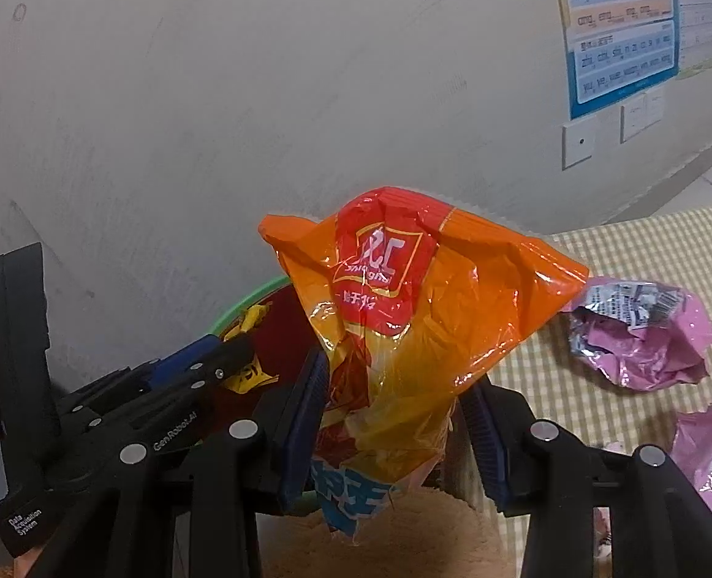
the surface at (329, 325) distance to camera	11.7 cm
the surface at (374, 363) camera depth	10.5 cm
nearer item, the surface at (377, 555) vs the surface at (223, 191)	the surface at (377, 555)
the surface at (280, 271)-to-surface at (543, 211) depth gap	9.9 cm
3D distance between the surface at (377, 555) and the surface at (374, 363)	11.3 cm
